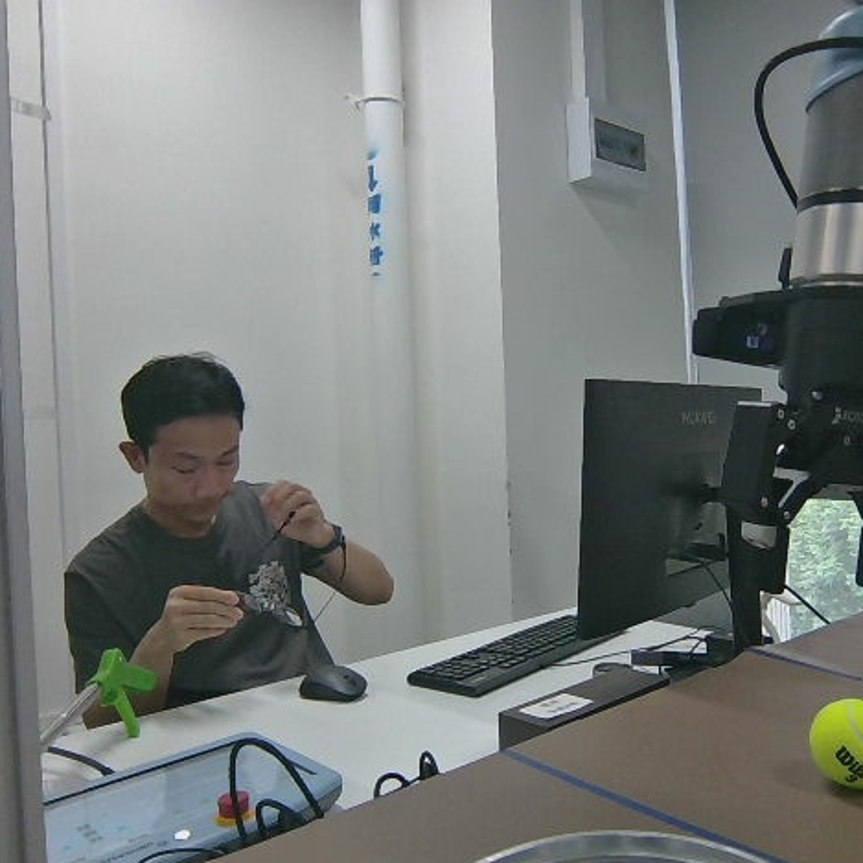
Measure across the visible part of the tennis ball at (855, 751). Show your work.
Physical size ≈ 6.5 cm
Endpoints: (855, 700), (855, 788)
Size in the image = 788 − 700 = 88 px
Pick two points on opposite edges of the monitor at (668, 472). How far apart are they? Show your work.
Physical size ≈ 31.8 cm
Endpoints: (664, 614), (672, 382)
Size in the image = √((672 − 664)² + (614 − 382)²) = 232 px
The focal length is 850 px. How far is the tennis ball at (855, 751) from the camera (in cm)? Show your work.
Depth = focal length × physical size / size in the image = 850 × 6.5 / 88 = 62.8 cm
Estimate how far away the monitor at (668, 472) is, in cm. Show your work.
Depth = focal length × physical size / size in the image = 850 × 31.8 / 232 = 116.5 cm
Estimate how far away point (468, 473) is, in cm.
257.5
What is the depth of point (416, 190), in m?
2.697
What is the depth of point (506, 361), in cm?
248.3
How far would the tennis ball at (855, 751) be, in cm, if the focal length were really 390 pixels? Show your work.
Depth = focal length × physical size / size in the image = 390 × 6.5 / 88 = 28.8 cm
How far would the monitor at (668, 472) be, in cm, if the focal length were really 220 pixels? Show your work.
Depth = focal length × physical size / size in the image = 220 × 31.8 / 232 = 30.2 cm
